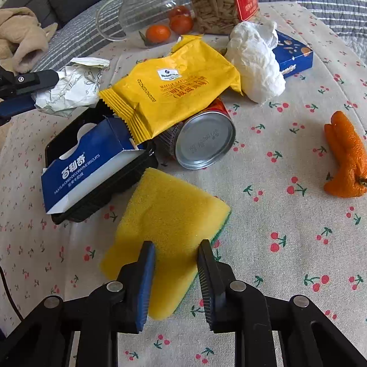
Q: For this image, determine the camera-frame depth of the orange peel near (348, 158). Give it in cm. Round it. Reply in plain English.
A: Seen from the camera, the orange peel near (348, 158) lies at a depth of 10 cm.
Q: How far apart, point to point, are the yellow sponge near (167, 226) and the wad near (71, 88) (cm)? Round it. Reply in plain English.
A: The distance separating the yellow sponge near (167, 226) and the wad near (71, 88) is roughly 14 cm.
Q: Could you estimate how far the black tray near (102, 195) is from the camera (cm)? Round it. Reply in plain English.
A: Along the camera's viewing axis, the black tray near (102, 195) is 16 cm out.
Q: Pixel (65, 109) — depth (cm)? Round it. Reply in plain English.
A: Seen from the camera, pixel (65, 109) lies at a depth of 15 cm.
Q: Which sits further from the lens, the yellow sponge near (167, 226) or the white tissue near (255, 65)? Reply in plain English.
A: Of the white tissue near (255, 65) and the yellow sponge near (167, 226), the one with the larger depth is the white tissue.
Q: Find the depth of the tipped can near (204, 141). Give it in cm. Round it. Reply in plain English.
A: The distance between the lens and the tipped can near (204, 141) is 14 cm.
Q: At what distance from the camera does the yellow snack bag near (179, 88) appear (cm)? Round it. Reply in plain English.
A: Relative to the camera, the yellow snack bag near (179, 88) sits at a depth of 14 cm.
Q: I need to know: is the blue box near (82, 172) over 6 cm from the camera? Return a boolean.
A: true
